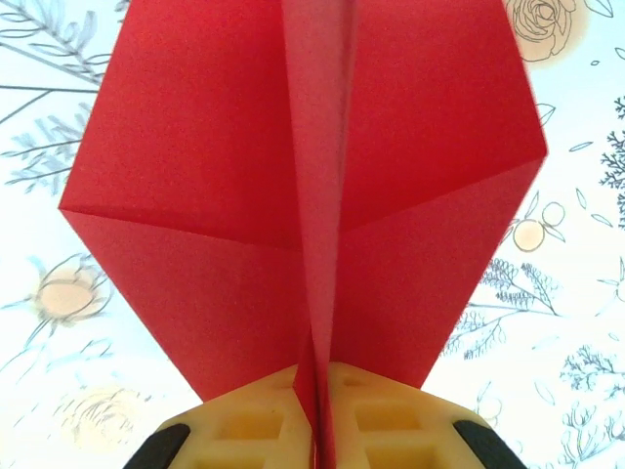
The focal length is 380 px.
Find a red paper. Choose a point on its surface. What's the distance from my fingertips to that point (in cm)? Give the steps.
Where the fingertips would meet: at (320, 379), depth ≈ 9.3 cm
Red paper: at (303, 175), depth ≈ 8.5 cm
Ahead = object depth - fingertip depth = 8.5 - 9.3 = -0.8 cm
Right of the fingertips ≈ -0.4 cm
Down from the fingertips ≈ -4.9 cm
Total distance = √(ahead² + right² + down²) = √((-0.8)² + (-0.4)² + (-4.9)²) = 5.0 cm
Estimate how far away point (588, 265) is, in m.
0.13
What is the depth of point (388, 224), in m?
0.09
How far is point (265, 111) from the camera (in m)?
0.08
